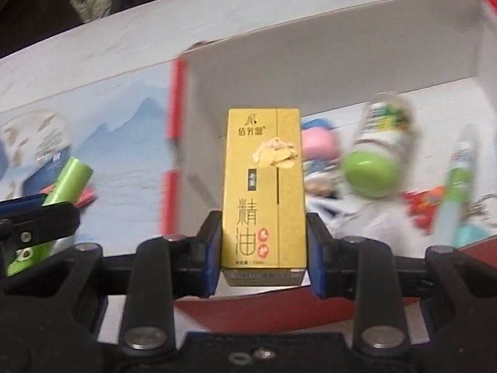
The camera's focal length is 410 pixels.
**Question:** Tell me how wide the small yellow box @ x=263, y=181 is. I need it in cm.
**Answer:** 2.7 centimeters.

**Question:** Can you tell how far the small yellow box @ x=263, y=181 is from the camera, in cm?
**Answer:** 14.0 centimeters.

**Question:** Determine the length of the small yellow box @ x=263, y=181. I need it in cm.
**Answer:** 6.6 centimeters.

